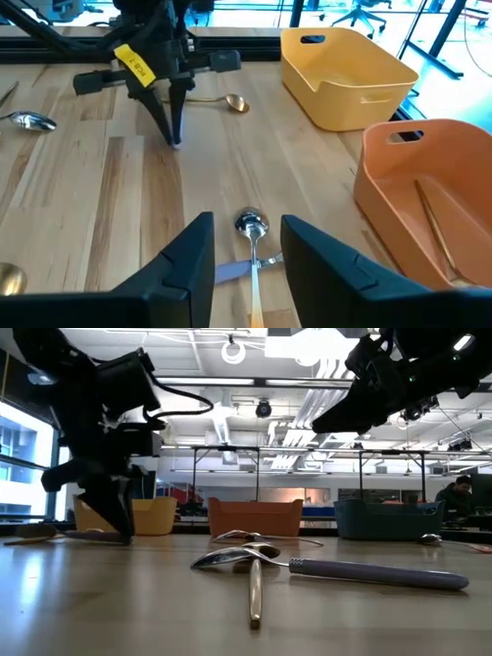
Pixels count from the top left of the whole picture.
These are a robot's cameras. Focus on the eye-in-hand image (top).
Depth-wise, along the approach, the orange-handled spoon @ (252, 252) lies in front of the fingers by 15 centimetres.
